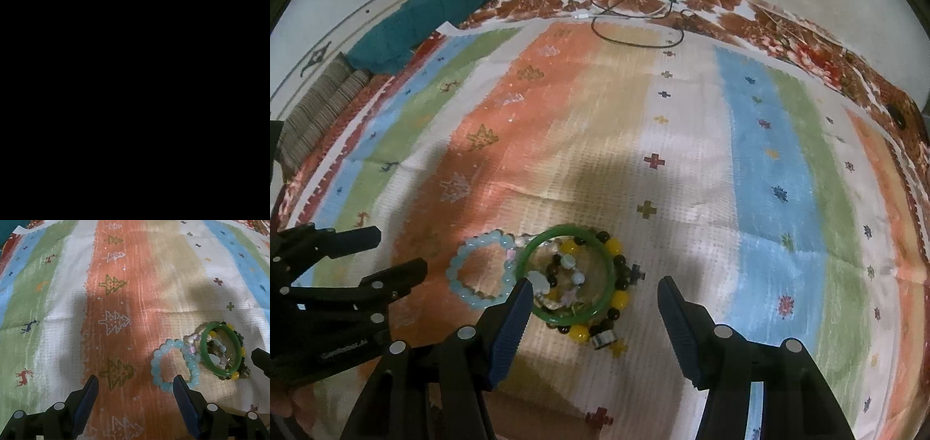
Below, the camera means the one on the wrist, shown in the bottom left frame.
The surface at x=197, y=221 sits 344 mm from the camera.
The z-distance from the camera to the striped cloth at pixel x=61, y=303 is 204 mm.
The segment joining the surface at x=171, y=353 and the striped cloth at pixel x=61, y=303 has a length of 174 mm.
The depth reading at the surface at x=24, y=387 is 151 mm.
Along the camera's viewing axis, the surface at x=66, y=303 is 203 mm out.
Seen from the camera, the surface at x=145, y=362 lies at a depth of 171 mm.
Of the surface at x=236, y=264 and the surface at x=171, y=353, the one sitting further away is the surface at x=236, y=264.
